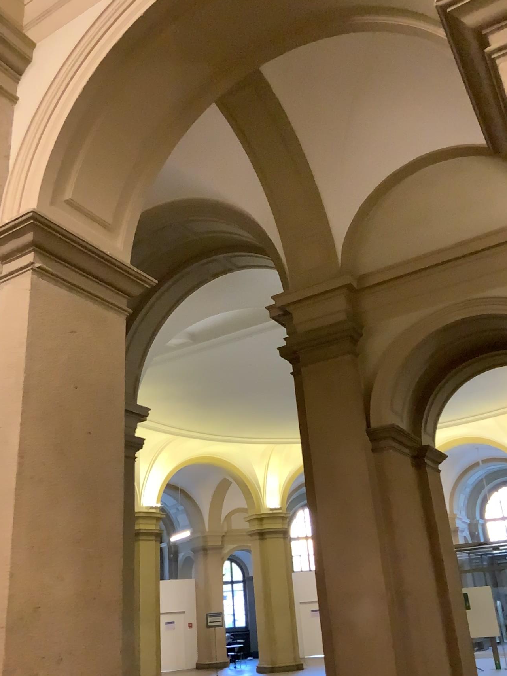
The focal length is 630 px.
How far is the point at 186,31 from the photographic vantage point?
2.70 meters

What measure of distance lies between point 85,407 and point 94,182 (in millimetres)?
1016

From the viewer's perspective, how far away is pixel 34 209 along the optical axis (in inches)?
101

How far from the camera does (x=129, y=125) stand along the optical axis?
113 inches

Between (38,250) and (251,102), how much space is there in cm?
123

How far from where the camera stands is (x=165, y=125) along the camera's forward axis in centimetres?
300

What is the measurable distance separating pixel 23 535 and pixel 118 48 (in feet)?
6.36

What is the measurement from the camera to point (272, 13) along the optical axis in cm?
268

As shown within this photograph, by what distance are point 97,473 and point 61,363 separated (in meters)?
0.45

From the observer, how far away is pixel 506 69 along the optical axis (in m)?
1.70

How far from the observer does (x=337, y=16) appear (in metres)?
2.64

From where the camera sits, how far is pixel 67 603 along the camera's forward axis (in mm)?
2165

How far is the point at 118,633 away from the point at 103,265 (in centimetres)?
149

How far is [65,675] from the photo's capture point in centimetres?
209

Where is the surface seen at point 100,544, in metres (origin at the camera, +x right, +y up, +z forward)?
(-0.58, -0.78, 2.37)

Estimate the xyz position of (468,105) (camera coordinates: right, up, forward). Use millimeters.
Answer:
(729, 790, 2157)

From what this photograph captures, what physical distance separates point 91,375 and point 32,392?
1.08 ft

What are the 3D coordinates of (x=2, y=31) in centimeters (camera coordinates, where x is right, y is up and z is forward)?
(-115, 140, 290)
